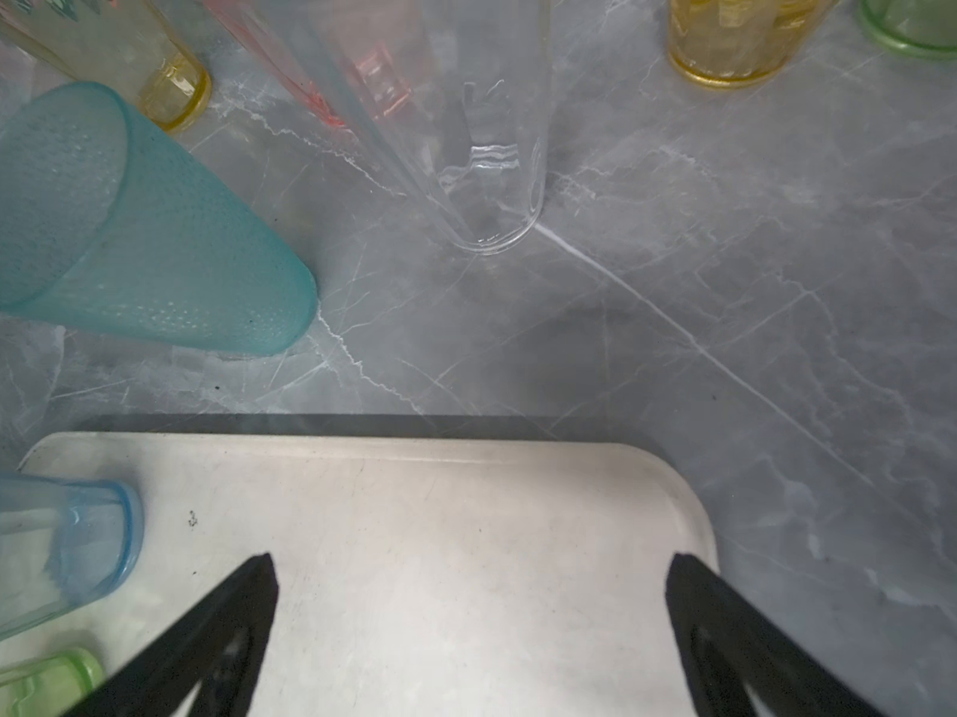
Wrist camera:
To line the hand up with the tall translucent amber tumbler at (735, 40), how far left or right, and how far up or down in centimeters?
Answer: Right: 12.1 cm, up: 12.1 cm.
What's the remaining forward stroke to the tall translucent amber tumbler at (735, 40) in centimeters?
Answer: 15.4 cm.
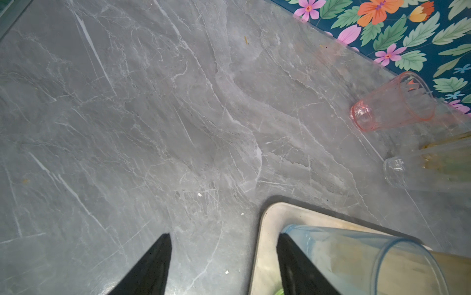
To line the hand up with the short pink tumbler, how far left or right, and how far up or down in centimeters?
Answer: Right: 28.5 cm, up: 2.9 cm.
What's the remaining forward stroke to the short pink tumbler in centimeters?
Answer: 20.2 cm.
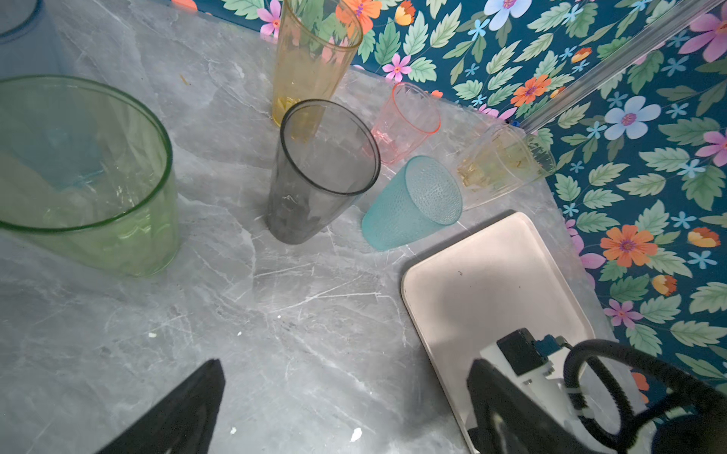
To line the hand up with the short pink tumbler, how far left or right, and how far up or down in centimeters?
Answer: Right: 8.2 cm, up: 5.6 cm.
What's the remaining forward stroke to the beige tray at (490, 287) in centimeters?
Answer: 27.4 cm.
